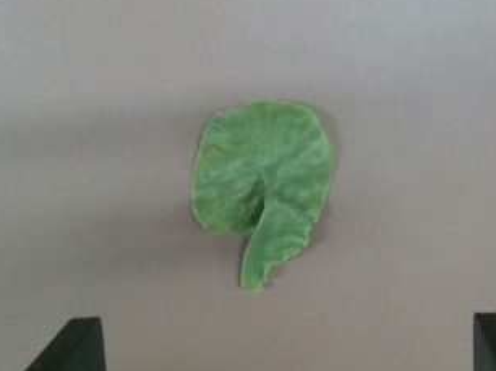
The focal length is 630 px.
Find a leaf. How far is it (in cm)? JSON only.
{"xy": [261, 177], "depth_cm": 47.5}
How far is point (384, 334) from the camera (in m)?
0.49
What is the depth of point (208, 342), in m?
0.49
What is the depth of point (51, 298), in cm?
48.9
